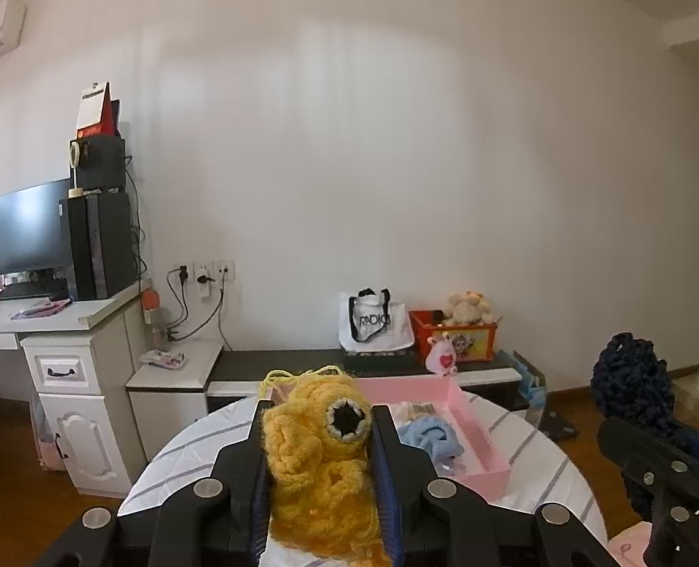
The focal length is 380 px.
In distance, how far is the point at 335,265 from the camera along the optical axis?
71.90 inches

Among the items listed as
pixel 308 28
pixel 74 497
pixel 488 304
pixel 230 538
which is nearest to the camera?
pixel 230 538

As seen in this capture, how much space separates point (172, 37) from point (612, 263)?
8.935ft

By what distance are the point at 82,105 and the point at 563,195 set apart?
95.36 inches

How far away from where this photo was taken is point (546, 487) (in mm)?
439

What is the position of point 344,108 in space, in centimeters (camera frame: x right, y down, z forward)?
(-1.6, -81.2, 168.3)

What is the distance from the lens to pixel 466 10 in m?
1.619

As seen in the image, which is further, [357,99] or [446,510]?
[357,99]

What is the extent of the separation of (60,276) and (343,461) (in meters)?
2.059

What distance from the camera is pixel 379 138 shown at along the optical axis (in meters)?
1.729

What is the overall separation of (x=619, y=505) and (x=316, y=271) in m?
1.808

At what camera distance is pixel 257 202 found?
68.05 inches

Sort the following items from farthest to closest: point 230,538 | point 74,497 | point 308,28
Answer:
point 308,28, point 74,497, point 230,538

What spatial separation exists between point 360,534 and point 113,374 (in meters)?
1.562

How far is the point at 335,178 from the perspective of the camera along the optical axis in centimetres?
174.6

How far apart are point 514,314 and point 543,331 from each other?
0.243 meters

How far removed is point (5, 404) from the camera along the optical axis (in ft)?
5.837

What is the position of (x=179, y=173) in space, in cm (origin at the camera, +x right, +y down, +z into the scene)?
(-78.3, -53.0, 165.9)

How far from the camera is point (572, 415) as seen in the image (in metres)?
1.963

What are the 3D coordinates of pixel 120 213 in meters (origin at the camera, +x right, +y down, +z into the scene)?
(-1.002, -0.335, 1.494)

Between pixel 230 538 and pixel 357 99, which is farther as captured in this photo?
pixel 357 99

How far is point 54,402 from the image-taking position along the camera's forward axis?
119.4 centimetres
